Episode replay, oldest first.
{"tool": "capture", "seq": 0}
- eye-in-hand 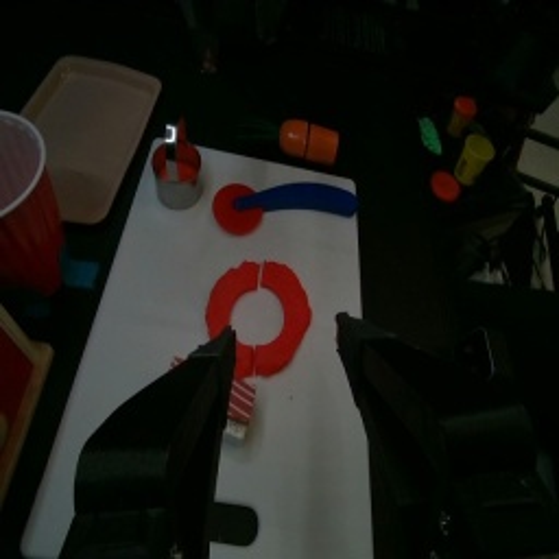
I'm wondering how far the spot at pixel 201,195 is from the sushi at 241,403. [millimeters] approximately 236 millimeters
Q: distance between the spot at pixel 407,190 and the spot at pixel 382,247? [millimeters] approximately 105 millimeters
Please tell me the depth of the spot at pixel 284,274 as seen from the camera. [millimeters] approximately 412 millimeters
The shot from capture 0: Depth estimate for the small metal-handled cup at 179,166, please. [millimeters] approximately 406 millimeters
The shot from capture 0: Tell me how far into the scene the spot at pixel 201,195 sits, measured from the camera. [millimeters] approximately 456 millimeters
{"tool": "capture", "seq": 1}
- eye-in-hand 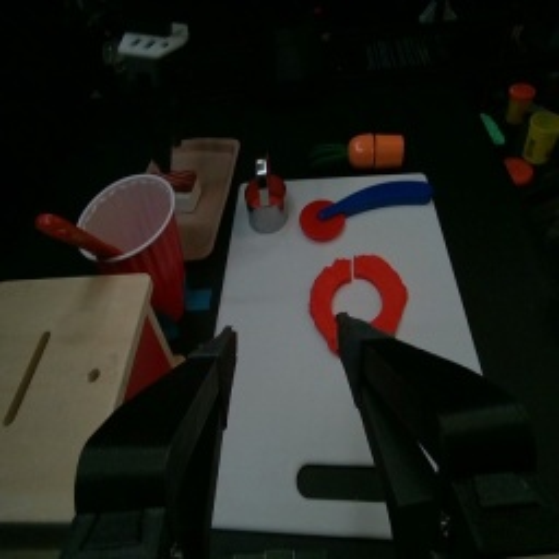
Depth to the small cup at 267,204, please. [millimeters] approximately 471 millimeters
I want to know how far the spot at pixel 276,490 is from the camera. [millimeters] approximately 315 millimeters
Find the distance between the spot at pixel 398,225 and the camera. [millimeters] approximately 481 millimeters
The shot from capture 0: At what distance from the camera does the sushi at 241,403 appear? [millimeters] approximately 306 millimeters
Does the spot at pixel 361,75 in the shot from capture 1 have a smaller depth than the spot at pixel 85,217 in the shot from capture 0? no
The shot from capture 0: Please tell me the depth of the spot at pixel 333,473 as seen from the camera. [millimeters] approximately 328 millimeters
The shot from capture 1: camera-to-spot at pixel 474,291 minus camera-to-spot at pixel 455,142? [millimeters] approximately -156 millimeters
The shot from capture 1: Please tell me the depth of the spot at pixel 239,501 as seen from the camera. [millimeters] approximately 313 millimeters
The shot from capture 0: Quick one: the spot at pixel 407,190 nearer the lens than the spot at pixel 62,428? no
